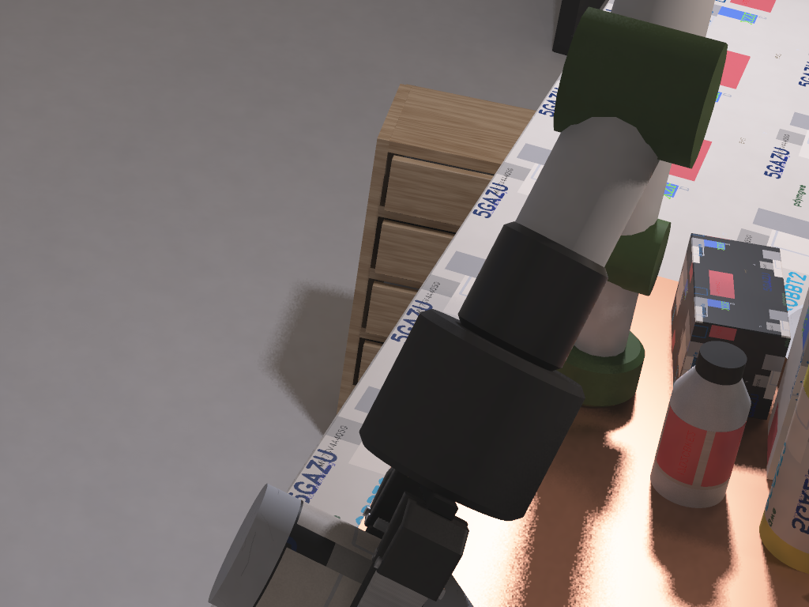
The box at (733,311) is how far from the camera? Estimated at 1.32 m.
I need the width of the bottle at (703,428). Close to 0.05 m.
Find the distance between the bottle at (703,428) and the camera. I'd estimate 1.21 m.
The bottle at (703,428), length end to end? It measures roughly 0.11 m.
